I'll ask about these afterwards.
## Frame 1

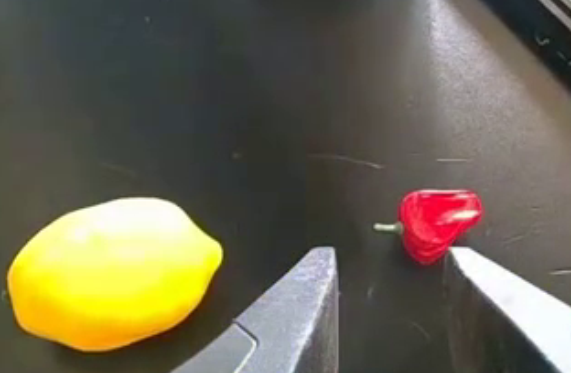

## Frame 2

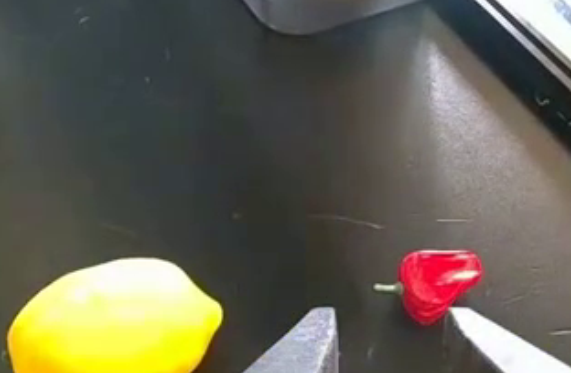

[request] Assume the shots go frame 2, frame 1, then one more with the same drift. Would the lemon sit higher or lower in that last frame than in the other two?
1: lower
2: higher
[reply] 2
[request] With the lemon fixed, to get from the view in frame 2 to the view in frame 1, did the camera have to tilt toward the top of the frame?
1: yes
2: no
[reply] 2
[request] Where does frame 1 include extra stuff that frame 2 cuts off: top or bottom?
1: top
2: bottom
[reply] 2
